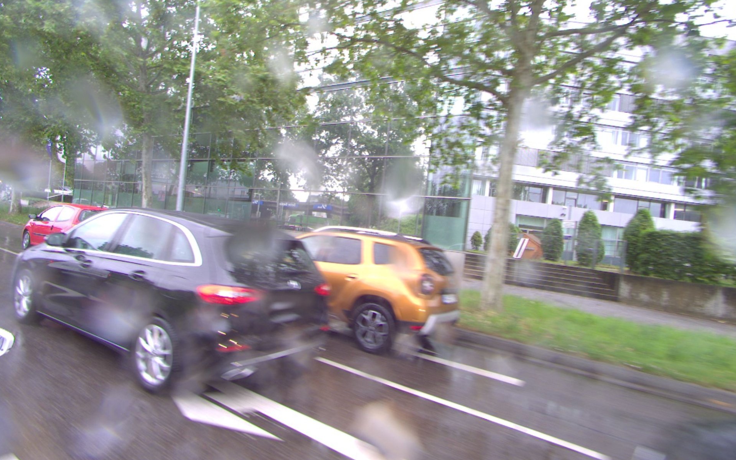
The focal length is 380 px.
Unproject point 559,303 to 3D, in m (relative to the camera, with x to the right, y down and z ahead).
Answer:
(6.32, 2.32, 12.42)

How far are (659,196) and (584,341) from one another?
48.1 m

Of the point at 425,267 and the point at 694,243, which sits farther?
the point at 694,243

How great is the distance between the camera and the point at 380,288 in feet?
17.2

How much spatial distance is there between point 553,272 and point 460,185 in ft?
23.4

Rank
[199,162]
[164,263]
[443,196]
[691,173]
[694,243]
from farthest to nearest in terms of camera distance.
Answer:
[199,162]
[443,196]
[694,243]
[691,173]
[164,263]

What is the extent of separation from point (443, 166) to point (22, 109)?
23.5 metres

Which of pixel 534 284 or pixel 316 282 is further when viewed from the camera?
pixel 534 284

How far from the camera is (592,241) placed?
1842 centimetres

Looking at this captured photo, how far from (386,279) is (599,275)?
14339 mm

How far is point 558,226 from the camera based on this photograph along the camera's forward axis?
71.7 feet

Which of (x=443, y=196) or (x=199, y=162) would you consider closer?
(x=443, y=196)

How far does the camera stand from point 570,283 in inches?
629

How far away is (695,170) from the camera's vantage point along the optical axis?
692 centimetres

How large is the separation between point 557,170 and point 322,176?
1018 inches

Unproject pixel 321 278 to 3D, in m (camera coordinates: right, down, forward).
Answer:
(-0.49, 0.49, 3.98)

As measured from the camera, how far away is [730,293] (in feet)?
42.6

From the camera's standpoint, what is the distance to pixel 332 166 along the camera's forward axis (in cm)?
3146

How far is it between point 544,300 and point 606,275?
6.37m

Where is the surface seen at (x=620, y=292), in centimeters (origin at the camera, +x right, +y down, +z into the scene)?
(980, 232, 1463)

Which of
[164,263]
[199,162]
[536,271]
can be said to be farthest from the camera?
[199,162]

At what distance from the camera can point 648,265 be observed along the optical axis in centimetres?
1443

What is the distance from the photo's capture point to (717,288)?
13.2m
